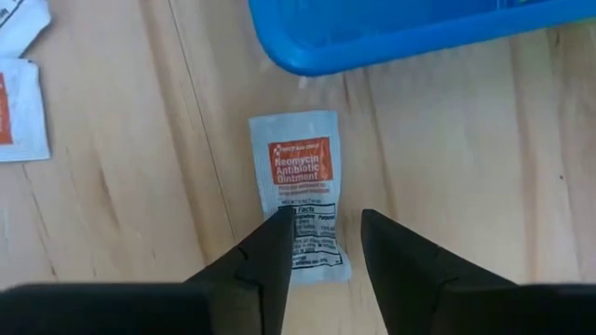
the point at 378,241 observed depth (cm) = 8.7
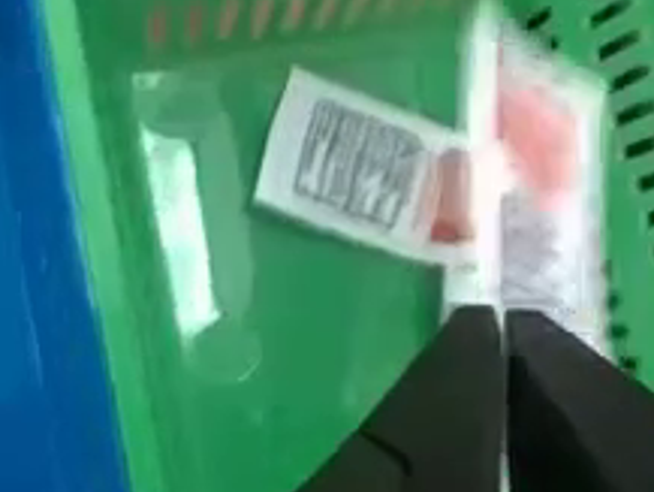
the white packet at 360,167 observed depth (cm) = 20.8
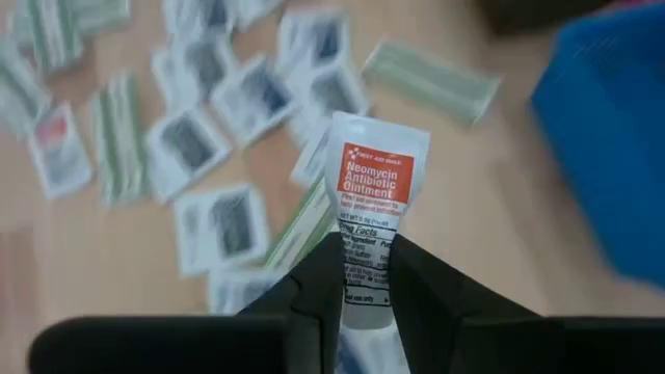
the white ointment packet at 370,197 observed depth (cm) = 10.1
